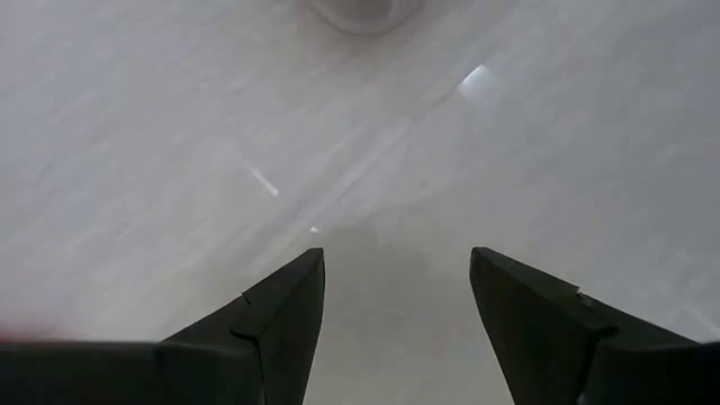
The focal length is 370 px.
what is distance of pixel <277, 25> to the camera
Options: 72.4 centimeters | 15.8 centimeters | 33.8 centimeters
15.8 centimeters
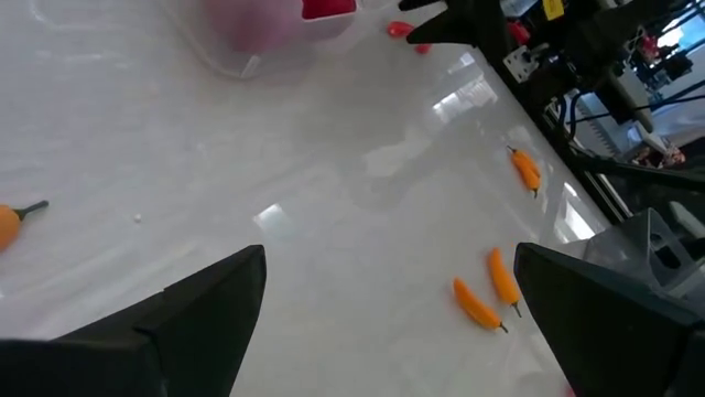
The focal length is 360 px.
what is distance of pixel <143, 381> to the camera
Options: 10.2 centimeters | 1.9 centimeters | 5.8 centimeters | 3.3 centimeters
5.8 centimeters
